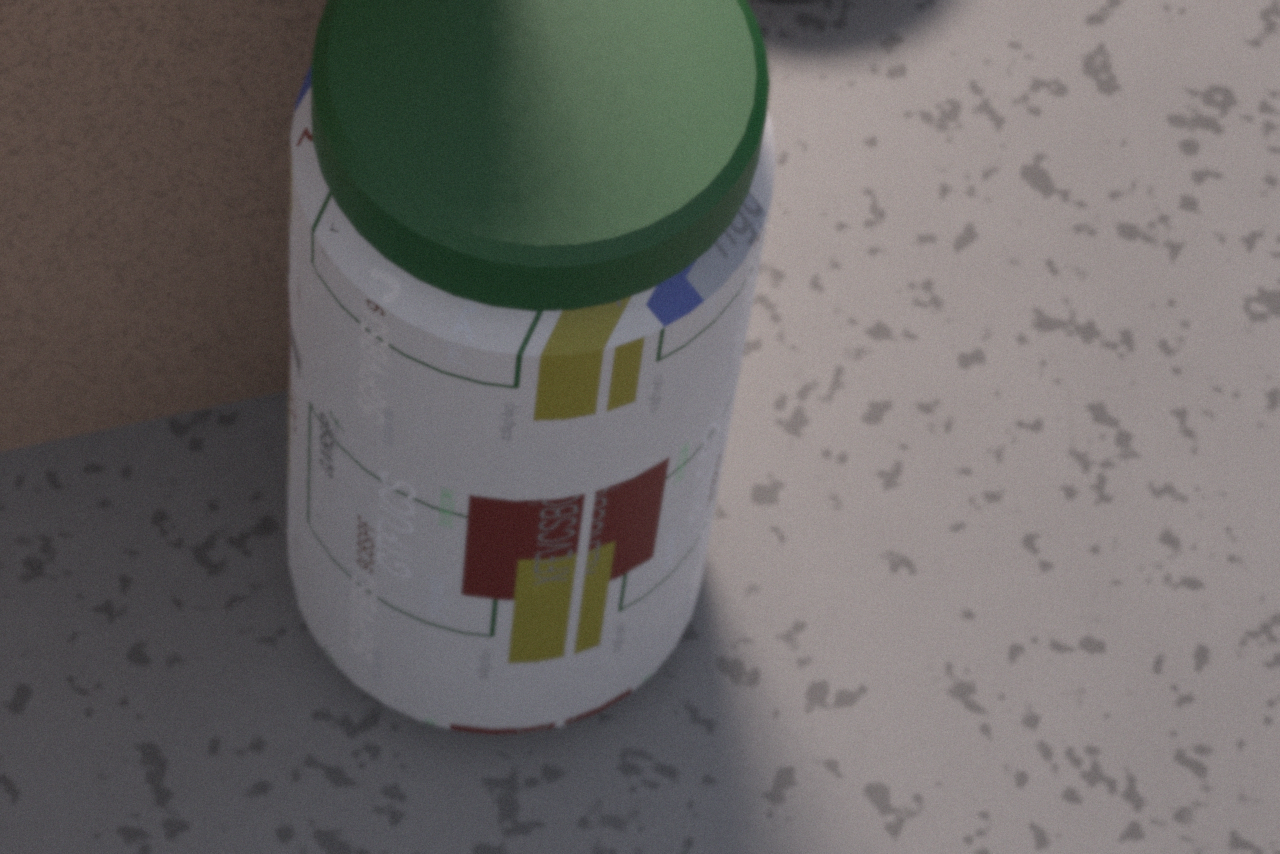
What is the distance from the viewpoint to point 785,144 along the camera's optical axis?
29.09 inches

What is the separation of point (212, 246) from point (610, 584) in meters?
0.083

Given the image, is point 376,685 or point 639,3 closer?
point 639,3

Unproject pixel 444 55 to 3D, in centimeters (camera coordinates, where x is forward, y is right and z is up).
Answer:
(57.2, -2.6, 4.9)

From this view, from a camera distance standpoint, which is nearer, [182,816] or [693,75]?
[693,75]

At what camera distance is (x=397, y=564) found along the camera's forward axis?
0.634 metres

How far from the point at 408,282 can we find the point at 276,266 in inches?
4.06

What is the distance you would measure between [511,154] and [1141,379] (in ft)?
0.612

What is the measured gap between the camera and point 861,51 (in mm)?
750

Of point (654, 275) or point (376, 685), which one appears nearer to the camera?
point (654, 275)

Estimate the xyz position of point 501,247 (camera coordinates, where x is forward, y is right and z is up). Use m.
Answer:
(0.559, -0.018, 0.023)

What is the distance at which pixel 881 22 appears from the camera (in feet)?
2.470

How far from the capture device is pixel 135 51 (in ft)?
2.012

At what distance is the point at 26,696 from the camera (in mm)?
677

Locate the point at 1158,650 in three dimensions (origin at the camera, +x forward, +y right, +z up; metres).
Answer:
(0.696, 0.083, -0.036)

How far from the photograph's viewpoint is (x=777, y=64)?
747 mm

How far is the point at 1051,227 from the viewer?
2.410 feet

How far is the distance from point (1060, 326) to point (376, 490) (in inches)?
6.02

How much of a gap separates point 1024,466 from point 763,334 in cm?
4.8

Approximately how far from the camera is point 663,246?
0.564 metres
